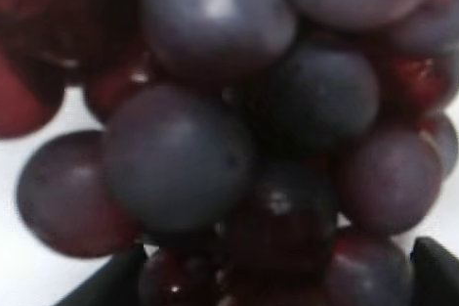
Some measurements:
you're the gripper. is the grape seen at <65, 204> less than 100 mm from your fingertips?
yes

